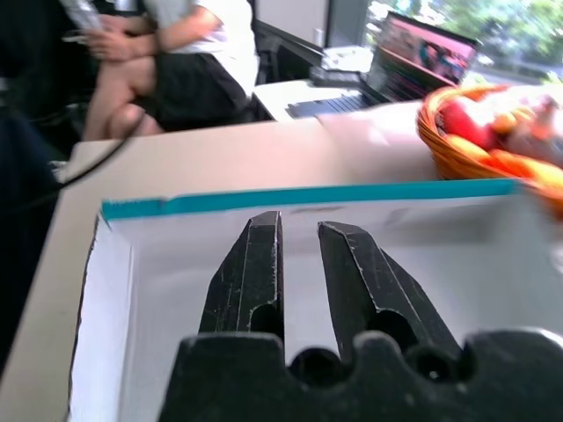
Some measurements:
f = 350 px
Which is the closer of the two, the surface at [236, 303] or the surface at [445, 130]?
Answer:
The surface at [236, 303]
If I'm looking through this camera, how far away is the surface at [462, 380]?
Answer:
6.1 cm
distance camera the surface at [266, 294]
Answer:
6.6 cm
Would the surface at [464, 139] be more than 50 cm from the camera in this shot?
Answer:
No
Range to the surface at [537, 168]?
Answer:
31.2 cm
